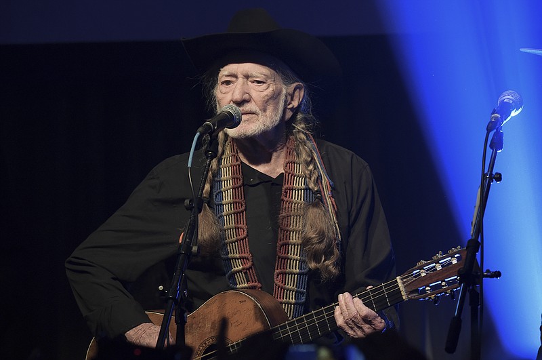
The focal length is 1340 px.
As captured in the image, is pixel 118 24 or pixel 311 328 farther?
pixel 118 24

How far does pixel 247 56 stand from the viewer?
7895mm

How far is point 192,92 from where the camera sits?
9.87 metres

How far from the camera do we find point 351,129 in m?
9.57

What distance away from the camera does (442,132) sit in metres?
8.73

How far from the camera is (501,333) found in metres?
8.58

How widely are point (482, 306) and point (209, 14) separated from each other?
182 inches

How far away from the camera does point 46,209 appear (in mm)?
9859

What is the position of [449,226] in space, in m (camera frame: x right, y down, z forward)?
(1.23, 0.32, 9.20)

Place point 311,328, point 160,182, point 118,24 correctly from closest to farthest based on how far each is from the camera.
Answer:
1. point 311,328
2. point 160,182
3. point 118,24

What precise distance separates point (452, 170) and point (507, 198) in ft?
1.68

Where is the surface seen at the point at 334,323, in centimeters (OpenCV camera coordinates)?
(32, 71, 669)

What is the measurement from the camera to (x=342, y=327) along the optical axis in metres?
6.60

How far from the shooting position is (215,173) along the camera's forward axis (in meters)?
7.95

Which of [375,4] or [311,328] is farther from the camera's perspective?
[375,4]

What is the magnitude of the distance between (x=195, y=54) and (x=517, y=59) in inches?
78.2

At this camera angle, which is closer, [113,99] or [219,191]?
[219,191]

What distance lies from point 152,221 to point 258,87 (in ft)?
3.27

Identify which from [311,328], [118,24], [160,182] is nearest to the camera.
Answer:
[311,328]

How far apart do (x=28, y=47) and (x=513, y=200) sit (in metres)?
3.60

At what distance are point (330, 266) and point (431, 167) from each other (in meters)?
2.06

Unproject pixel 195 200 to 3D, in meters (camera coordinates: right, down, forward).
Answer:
(-0.32, 0.09, 5.66)

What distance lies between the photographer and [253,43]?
7777 mm
